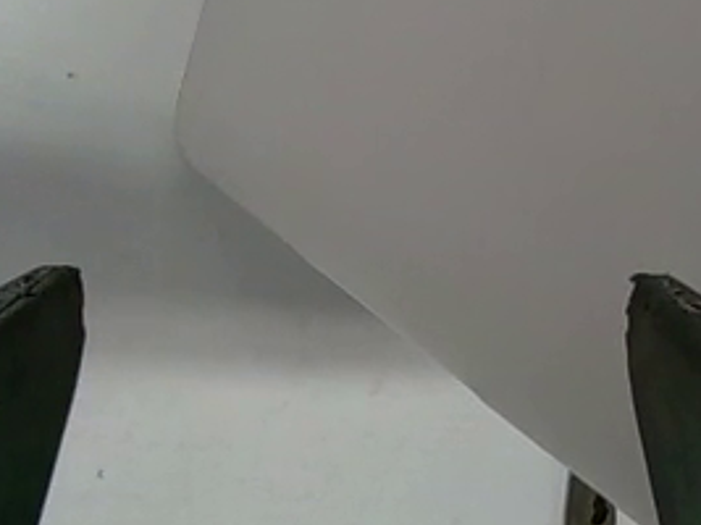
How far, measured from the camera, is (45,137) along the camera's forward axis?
0.993ft

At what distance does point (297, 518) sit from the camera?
41.0cm

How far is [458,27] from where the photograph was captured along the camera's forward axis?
0.206m

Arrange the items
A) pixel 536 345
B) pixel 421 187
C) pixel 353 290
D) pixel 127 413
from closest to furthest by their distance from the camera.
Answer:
pixel 536 345 < pixel 421 187 < pixel 353 290 < pixel 127 413

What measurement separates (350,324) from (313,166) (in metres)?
0.145

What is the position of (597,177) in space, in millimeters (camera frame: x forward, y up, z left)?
(173, 15, -42)

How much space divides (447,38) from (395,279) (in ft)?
0.171

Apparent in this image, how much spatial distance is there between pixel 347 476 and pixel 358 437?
0.058ft

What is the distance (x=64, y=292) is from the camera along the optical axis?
147 mm

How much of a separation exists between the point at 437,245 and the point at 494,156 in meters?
0.024

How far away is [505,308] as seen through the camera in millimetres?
192

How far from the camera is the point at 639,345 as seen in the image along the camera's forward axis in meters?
0.143

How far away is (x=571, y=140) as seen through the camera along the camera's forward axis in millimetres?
178

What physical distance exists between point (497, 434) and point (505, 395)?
26.4cm

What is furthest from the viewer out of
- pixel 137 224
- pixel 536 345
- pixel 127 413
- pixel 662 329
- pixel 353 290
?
pixel 127 413

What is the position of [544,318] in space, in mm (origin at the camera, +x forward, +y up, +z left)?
(184, -10, -35)

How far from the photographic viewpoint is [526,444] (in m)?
0.462

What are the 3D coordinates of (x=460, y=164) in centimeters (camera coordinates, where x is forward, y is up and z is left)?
(20.3, 2.0, -2.2)

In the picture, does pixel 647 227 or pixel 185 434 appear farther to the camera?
pixel 185 434

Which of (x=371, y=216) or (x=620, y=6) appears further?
(x=371, y=216)

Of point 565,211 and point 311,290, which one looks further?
point 311,290

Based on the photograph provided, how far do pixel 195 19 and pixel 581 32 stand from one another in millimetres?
164

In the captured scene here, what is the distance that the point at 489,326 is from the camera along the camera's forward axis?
19.6 centimetres
